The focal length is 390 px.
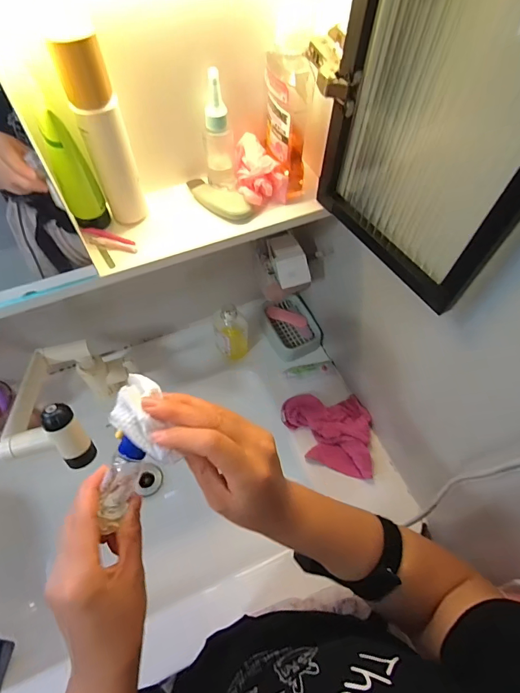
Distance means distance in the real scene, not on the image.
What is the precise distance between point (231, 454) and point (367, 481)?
0.44 metres

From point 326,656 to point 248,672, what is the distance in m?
0.09

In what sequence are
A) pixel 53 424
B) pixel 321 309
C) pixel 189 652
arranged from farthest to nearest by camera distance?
pixel 321 309 > pixel 189 652 > pixel 53 424

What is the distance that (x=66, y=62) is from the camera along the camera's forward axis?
297mm

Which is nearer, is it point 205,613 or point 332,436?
point 205,613

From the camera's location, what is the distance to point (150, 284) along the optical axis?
83.7 cm

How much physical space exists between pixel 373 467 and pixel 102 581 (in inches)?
19.08

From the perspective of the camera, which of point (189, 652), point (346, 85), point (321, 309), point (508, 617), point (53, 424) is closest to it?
point (508, 617)

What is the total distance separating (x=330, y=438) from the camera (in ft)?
2.12

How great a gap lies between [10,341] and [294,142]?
58.3 centimetres

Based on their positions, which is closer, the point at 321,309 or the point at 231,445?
the point at 231,445

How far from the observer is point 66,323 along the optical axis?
2.390ft

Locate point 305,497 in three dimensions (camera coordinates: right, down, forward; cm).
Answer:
(4.0, 13.2, 33.7)

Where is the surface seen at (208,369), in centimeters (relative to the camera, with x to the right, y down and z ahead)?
(-9.8, 4.5, 73.5)

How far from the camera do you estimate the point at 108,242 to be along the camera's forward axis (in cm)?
41.6

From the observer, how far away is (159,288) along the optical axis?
2.791 feet

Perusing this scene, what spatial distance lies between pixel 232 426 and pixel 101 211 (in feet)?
0.93

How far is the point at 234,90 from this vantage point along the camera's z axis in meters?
0.44

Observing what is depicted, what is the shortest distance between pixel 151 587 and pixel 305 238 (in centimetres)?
56.7

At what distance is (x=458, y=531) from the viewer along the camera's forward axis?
0.55m

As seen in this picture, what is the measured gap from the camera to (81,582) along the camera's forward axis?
25.3 cm

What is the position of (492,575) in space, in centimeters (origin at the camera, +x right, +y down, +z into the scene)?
(31.1, 30.7, 51.7)
